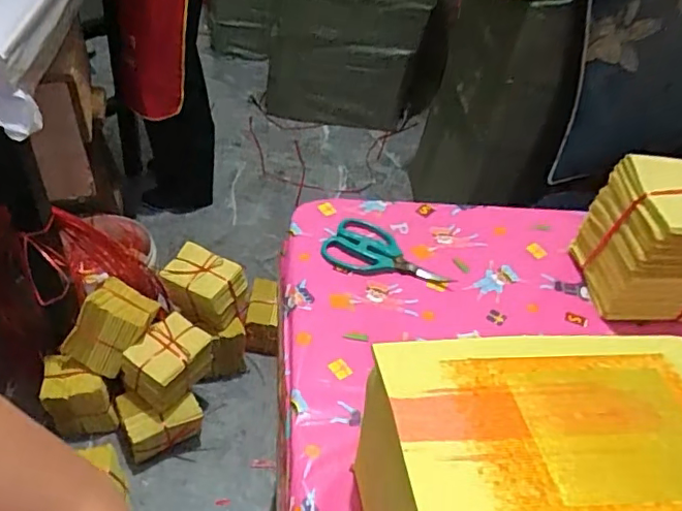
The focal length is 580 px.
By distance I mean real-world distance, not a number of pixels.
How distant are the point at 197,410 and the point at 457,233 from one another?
2.514 feet

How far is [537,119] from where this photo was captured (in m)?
1.376

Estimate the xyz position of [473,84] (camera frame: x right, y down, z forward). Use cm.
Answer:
(31.3, -41.4, 152.8)

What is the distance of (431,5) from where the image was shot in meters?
1.902

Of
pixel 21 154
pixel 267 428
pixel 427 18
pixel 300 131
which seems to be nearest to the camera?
pixel 21 154

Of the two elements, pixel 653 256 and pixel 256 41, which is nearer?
pixel 653 256

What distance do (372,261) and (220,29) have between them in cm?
209.9

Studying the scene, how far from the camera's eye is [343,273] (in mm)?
665

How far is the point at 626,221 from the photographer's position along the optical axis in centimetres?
64.4

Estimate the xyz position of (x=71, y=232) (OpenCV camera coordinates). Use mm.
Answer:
(-569, -47, 1166)

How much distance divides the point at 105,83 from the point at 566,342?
5.346 feet

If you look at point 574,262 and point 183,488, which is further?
point 183,488

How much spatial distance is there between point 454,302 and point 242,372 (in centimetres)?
89.5

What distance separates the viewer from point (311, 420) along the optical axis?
20.59 inches

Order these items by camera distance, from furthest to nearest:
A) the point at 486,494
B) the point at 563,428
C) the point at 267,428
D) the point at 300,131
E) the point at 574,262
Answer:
the point at 300,131 > the point at 267,428 > the point at 574,262 > the point at 563,428 > the point at 486,494

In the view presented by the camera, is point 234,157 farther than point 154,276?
Yes

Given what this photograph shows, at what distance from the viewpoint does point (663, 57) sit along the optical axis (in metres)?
1.198

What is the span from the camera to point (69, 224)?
3.730ft

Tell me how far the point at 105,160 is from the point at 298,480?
128.4cm

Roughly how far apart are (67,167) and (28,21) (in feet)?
1.060

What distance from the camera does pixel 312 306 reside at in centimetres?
62.5

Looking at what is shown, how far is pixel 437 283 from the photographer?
2.192ft

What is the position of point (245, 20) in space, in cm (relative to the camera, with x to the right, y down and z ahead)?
(-38.8, -90.8, 231.6)
